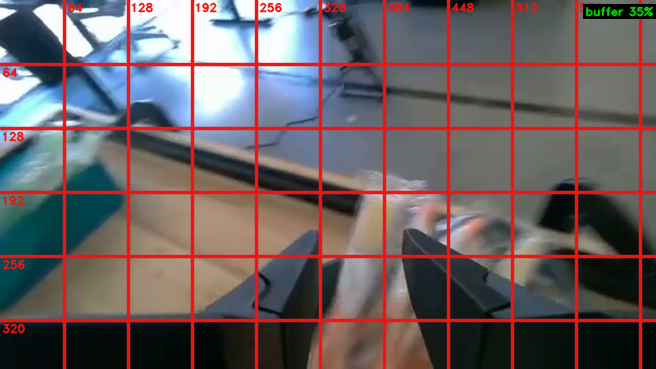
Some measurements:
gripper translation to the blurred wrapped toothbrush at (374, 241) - Right: 1.3 cm / down: 4.6 cm / forward: 7.9 cm
